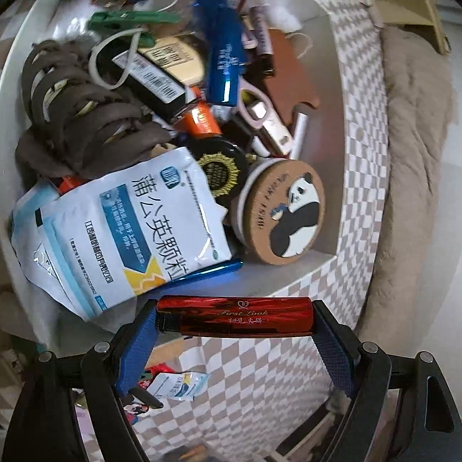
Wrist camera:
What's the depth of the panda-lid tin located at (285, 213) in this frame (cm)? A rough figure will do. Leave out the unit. 18
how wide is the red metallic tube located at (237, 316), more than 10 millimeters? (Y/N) Y
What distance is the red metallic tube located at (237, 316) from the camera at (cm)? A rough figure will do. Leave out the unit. 10
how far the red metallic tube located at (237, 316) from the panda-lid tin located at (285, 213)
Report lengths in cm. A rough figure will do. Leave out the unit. 11
